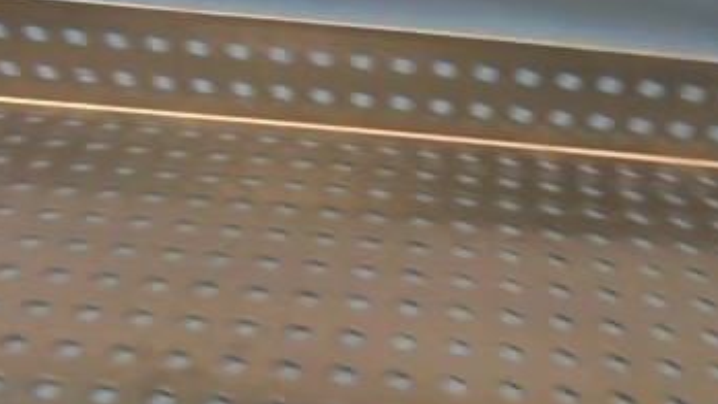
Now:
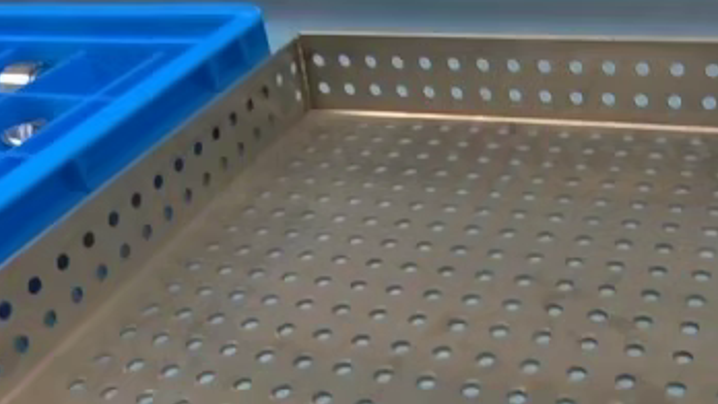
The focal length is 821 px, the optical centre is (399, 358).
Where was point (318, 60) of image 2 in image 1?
out of view
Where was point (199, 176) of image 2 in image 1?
out of view
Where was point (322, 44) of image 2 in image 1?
out of view
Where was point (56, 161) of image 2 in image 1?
out of view
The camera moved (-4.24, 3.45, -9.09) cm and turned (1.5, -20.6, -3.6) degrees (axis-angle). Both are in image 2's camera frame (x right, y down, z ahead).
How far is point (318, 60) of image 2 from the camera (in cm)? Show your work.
Same point in image 1: out of view, so can't triangulate
Depth by eye ≈ 49.3 cm
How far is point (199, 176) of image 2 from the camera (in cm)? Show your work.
Same point in image 1: out of view, so can't triangulate
Depth by eye ≈ 42.6 cm
